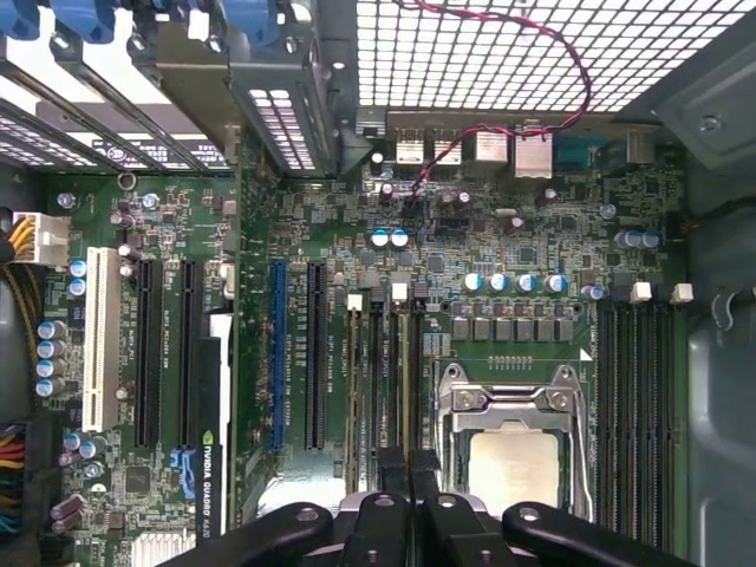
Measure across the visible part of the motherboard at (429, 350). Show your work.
Actual size ≈ 30.7 cm
Edges: (65, 362), (681, 342)
Size in the image = √((681 − 65)² + (362 − 342)²) = 616 px
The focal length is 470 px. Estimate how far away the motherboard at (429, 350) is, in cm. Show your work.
Distance from the camera = focal length × actual size ÷ size in the image = 470 × 30.7 ÷ 616 = 23.4 cm
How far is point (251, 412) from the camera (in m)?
0.176
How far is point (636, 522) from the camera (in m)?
0.229
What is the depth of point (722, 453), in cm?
21.6
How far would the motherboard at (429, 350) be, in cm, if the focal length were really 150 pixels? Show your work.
Distance from the camera = focal length × actual size ÷ size in the image = 150 × 30.7 ÷ 616 = 7.5 cm
